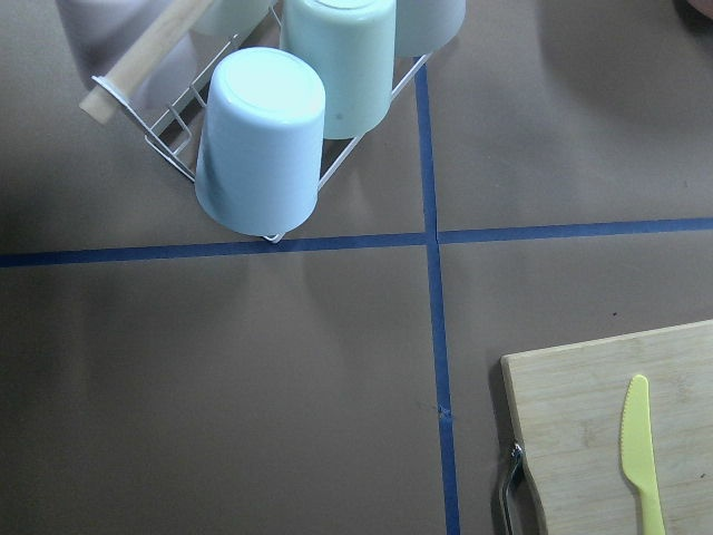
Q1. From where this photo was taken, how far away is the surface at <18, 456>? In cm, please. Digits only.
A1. 37.2

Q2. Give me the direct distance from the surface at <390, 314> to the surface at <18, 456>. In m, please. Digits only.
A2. 0.288

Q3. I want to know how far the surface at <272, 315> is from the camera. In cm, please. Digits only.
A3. 38.9

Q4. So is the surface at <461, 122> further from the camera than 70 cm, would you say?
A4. no

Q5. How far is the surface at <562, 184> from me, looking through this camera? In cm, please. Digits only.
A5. 40.3

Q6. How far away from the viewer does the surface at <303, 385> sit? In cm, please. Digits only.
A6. 38.3

